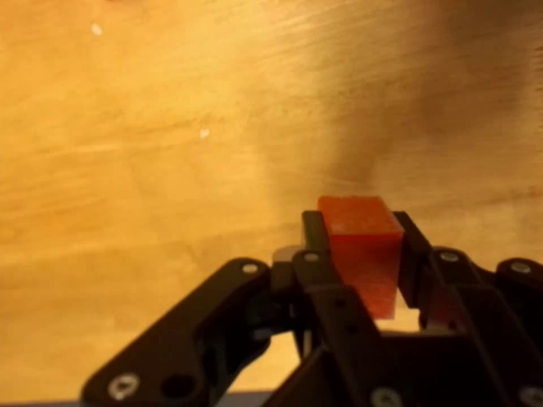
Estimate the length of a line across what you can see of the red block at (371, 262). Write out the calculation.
Real size ≈ 5.0 cm
Endpoints: (354, 196), (386, 319)
Apparent size = √((386 - 354)² + (319 - 196)²) = 127 px
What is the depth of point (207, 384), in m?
0.084
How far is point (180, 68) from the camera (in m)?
0.222
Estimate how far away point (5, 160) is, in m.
0.266
